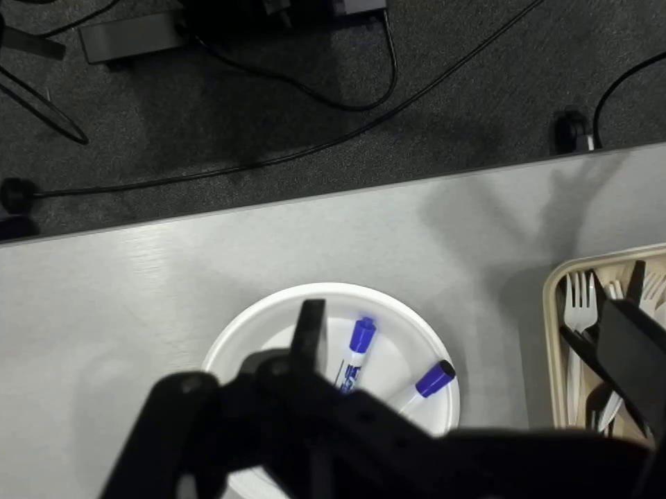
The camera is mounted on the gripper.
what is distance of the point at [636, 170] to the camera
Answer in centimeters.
approximately 41.2 centimeters

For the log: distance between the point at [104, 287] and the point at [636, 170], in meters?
approximately 0.458 meters

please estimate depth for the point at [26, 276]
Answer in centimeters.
approximately 44.2 centimeters

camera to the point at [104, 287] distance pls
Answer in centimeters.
approximately 44.2 centimeters

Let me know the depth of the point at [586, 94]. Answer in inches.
approximately 43.5 inches

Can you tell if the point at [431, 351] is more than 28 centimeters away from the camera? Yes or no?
yes

